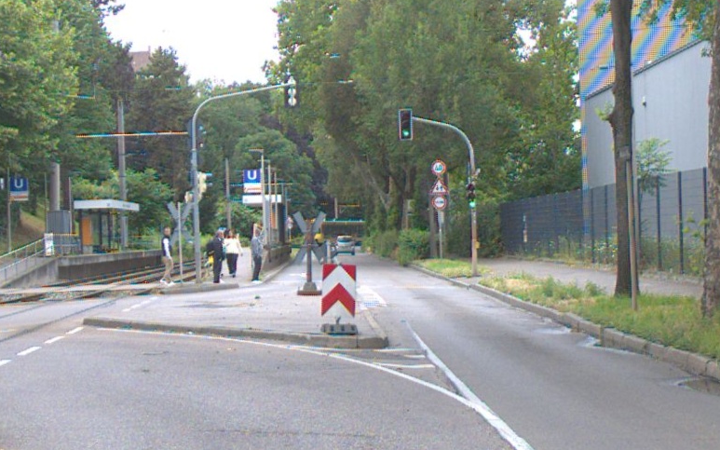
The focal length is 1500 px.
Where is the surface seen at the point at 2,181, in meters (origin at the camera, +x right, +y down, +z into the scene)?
(-15.04, -1.76, 63.15)

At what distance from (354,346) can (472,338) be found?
2.68m

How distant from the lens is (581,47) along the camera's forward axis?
231 feet

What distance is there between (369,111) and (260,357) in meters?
56.9

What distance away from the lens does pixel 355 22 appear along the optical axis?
76.3 meters

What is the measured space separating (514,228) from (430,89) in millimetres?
8134

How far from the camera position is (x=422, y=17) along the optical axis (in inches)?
2634

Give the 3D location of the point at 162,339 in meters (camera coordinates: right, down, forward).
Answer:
(-2.93, 1.62, 22.32)

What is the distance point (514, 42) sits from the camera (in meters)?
73.7

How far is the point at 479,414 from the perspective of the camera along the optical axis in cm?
1328

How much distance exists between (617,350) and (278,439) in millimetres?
10786

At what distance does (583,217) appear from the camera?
52767 millimetres

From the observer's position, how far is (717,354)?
17.7 meters

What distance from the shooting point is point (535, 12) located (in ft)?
239

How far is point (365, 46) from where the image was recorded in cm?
6896

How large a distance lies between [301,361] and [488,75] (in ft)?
181

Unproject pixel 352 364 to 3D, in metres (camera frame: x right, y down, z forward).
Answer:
(-0.09, 1.61, 18.23)
